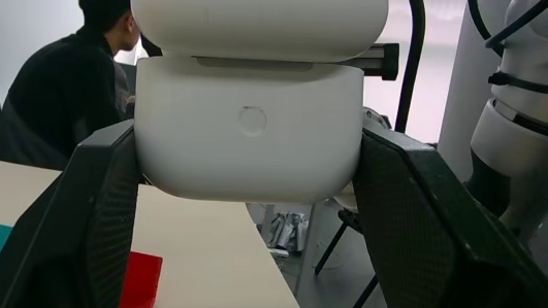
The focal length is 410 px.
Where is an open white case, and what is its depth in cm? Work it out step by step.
Position in the image: (251, 127)
Edge pixels: (139, 71), (362, 81)
Apparent size = √((362 - 139)² + (81 - 71)²) = 223 px
True size ≈ 5.0 cm
Depth = focal length × true size / apparent size = 410 × 5.0 / 223 = 9.2 cm
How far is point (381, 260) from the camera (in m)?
0.079
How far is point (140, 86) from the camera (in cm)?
9.2
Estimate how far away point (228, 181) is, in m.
0.088
